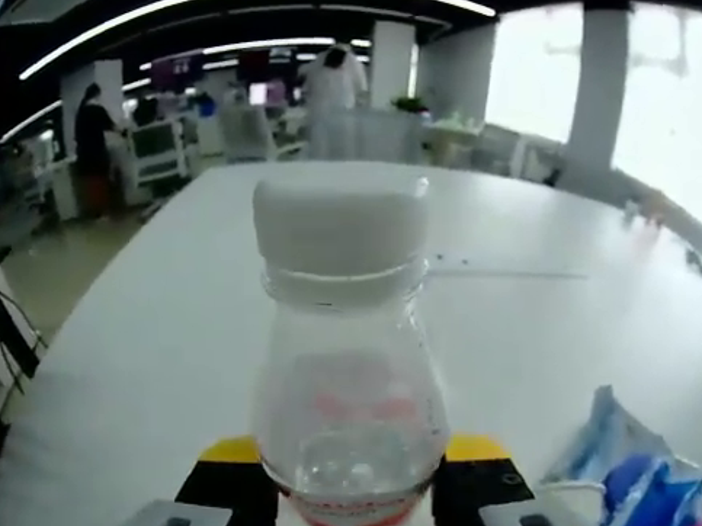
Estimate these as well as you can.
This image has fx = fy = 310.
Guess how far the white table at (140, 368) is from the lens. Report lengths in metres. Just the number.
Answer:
0.21
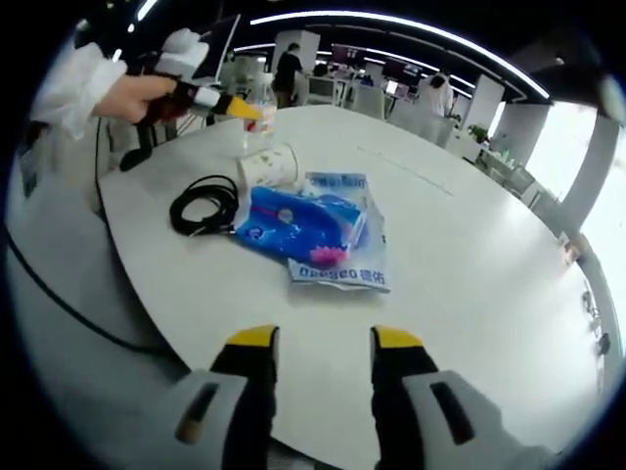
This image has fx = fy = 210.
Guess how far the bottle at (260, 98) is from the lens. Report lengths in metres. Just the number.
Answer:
0.29
